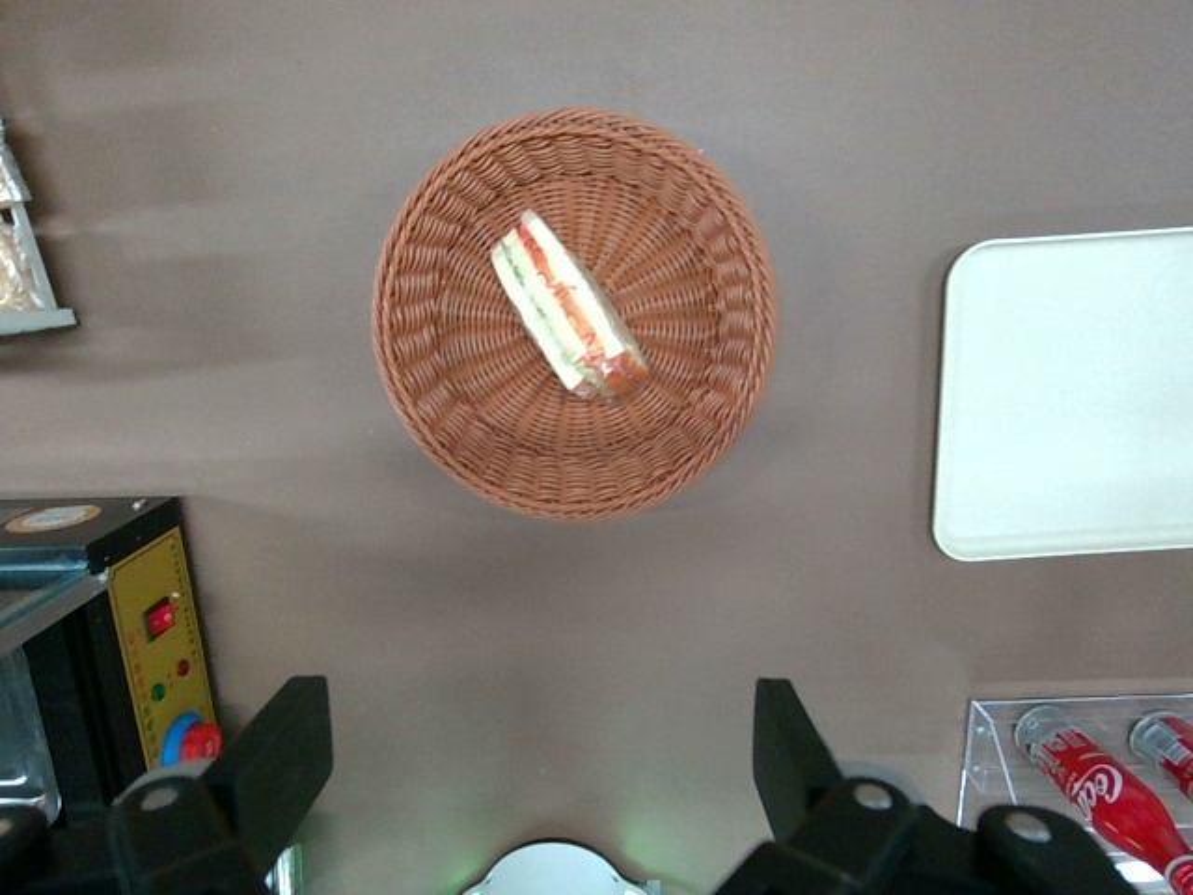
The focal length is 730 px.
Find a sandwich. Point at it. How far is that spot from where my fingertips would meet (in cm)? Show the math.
Where the fingertips would meet: at (547, 688), depth ≈ 16.3 cm
Sandwich: at (569, 306), depth ≈ 47.3 cm
Forward = object depth − fingertip depth = 47.3 − 16.3 = 31.0 cm
Right of the fingertips ≈ -0.9 cm
Down from the fingertips ≈ -15.1 cm
Total distance = √(forward² + right² + down²) = √(31.0² + (-0.9)² + (-15.1)²) = 34.5 cm
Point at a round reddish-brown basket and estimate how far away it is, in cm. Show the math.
Pixel: (448, 392)
Edges: (518, 120), (629, 509)
Size in the image = √((629 − 518)² + (509 − 120)²) = 405 px
True size ≈ 28.8 cm
Depth = focal length × true size ÷ size in the image = 730 × 28.8 ÷ 405 = 51.9 cm
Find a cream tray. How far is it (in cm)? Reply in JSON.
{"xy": [1072, 392], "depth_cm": 58.7}
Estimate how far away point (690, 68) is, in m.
0.528
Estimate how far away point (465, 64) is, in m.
0.529
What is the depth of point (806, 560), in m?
0.628
